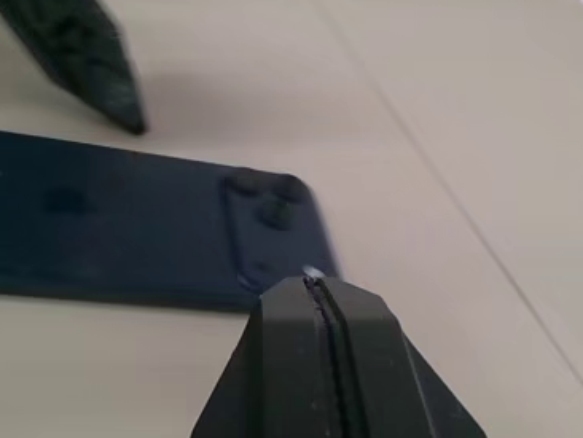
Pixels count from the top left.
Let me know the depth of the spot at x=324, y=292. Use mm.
Roughly 86 mm.
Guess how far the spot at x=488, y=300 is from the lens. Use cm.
29.9 cm, roughly.
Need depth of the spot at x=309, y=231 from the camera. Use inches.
Its depth is about 10.2 in.
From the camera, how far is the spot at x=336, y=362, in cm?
Maybe 7.0 cm.
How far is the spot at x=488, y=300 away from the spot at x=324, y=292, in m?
About 0.231 m, straight-line.
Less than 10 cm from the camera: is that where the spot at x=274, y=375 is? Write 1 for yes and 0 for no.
1
